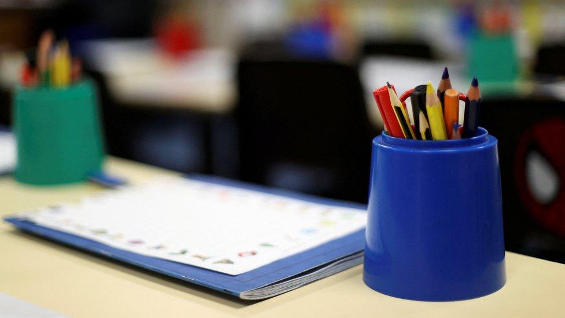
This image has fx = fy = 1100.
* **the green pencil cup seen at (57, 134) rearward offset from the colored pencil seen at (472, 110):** 33.1cm
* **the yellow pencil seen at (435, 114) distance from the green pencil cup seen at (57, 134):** 45.6cm
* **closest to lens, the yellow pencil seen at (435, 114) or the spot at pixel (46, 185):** the yellow pencil seen at (435, 114)
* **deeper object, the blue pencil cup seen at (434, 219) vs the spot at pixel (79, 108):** the spot at pixel (79, 108)
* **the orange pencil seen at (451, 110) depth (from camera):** 70.3cm
